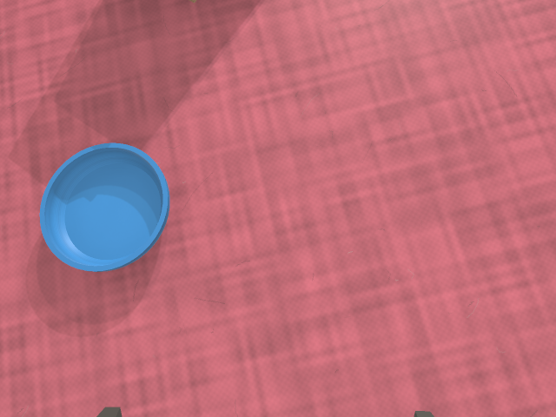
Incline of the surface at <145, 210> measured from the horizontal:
0 degrees
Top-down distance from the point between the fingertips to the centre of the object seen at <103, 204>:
0.104 m
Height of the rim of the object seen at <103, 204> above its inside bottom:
0.009 m
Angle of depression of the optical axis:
73 degrees
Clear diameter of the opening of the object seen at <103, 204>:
0.051 m
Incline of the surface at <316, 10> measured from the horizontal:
0 degrees
